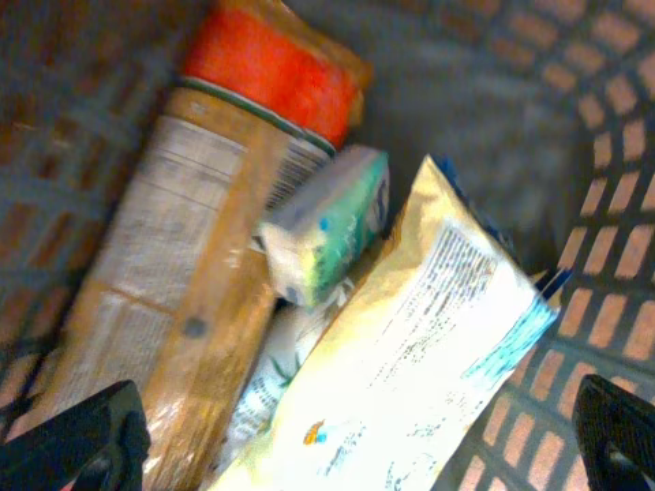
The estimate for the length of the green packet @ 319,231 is 82 millimetres.
